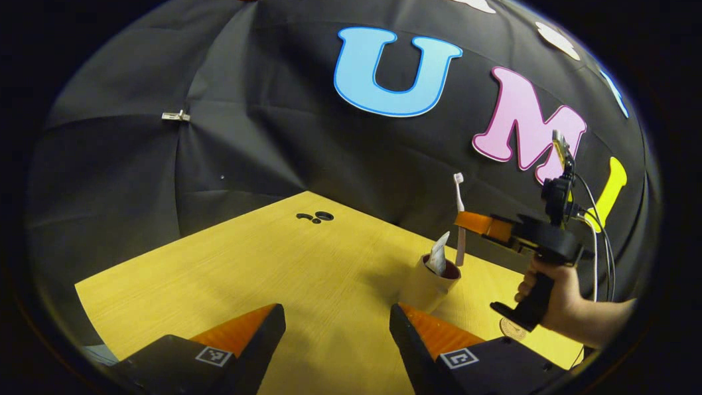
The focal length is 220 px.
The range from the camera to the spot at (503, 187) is 19 inches.
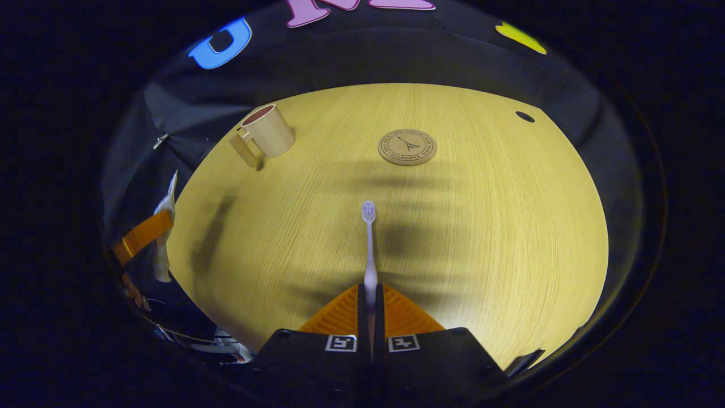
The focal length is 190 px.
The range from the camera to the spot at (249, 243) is 10 inches.
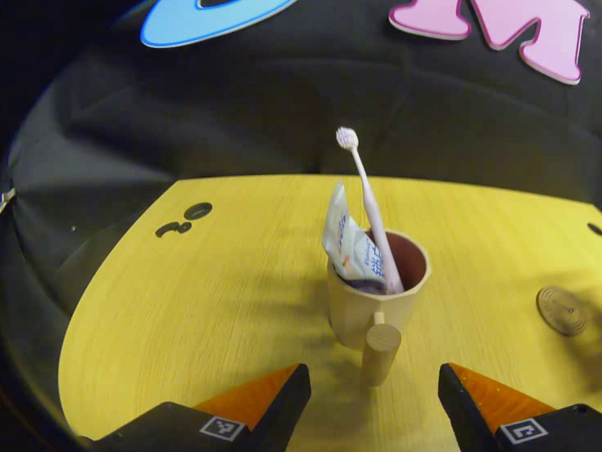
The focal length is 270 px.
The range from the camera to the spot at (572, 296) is 7 inches.
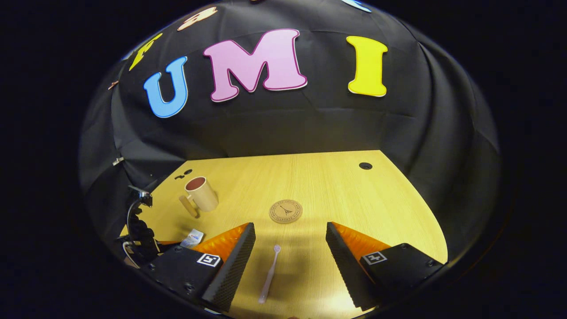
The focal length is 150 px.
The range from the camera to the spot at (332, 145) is 23 inches.
